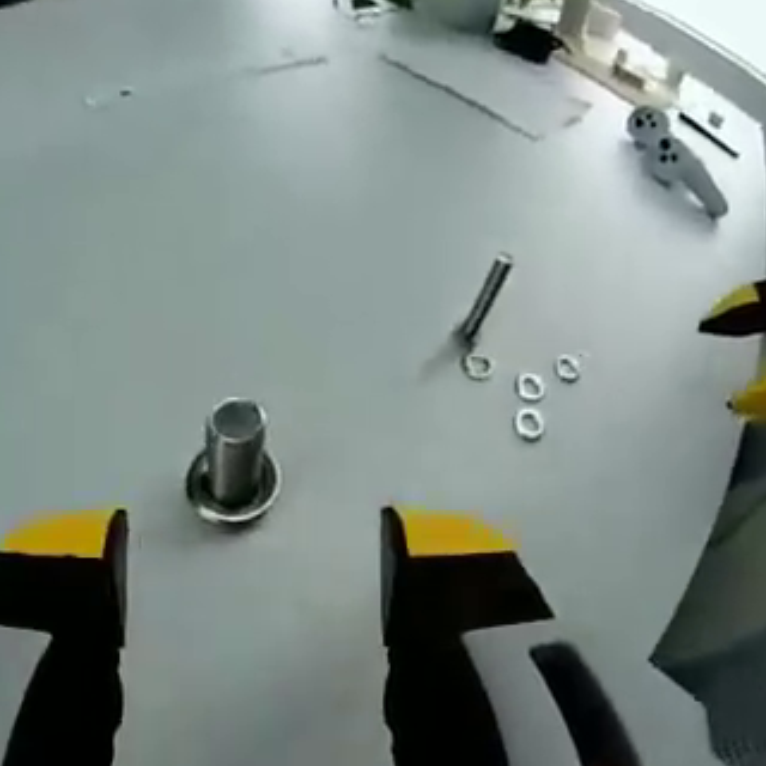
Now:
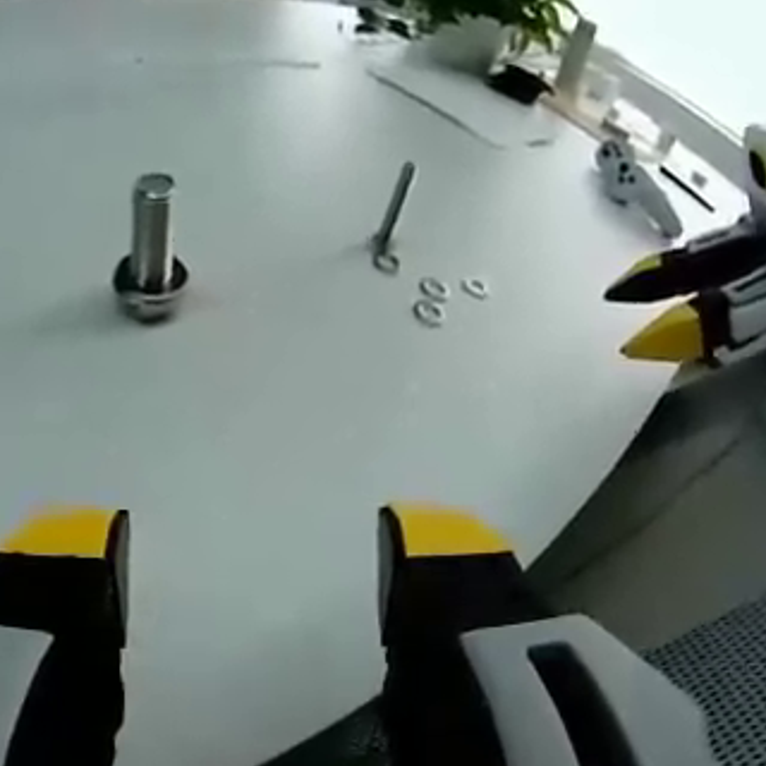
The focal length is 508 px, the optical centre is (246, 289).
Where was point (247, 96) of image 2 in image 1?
[262, 125]
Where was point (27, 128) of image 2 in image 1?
[14, 226]
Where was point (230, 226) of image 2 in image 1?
[296, 349]
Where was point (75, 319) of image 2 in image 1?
[151, 540]
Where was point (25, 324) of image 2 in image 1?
hidden
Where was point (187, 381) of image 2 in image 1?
[300, 597]
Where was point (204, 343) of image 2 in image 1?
[307, 541]
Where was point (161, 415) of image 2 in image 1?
[282, 645]
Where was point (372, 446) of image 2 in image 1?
hidden
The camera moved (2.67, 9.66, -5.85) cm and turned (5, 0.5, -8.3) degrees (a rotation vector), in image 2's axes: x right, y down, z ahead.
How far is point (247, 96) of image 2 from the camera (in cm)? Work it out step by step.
Match in image 1: (262, 125)
Lens distortion: too large to triangulate
Depth by eye ≈ 50.4 cm
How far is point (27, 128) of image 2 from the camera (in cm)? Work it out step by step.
Match in image 1: (14, 226)
Lens distortion: too large to triangulate
Depth by eye ≈ 38.0 cm
